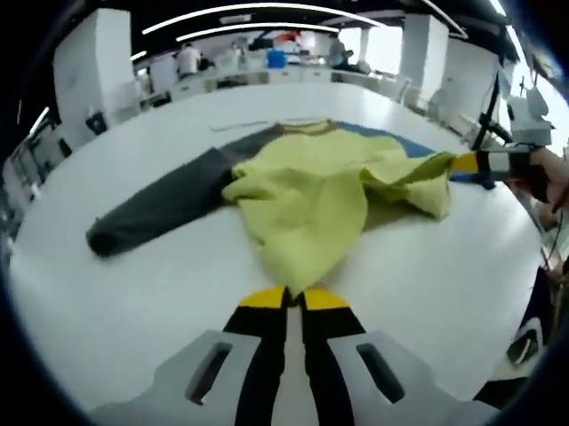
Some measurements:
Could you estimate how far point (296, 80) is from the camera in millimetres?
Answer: 1859 millimetres
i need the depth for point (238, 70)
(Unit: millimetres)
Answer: 1707 millimetres
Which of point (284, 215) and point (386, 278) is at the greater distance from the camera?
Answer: point (284, 215)
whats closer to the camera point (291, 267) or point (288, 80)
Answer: point (291, 267)
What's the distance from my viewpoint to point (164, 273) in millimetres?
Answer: 145 millimetres
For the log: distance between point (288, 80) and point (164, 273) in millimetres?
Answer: 2299 millimetres
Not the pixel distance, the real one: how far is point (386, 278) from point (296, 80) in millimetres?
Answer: 2328 millimetres
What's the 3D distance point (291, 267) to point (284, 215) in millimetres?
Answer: 56 millimetres
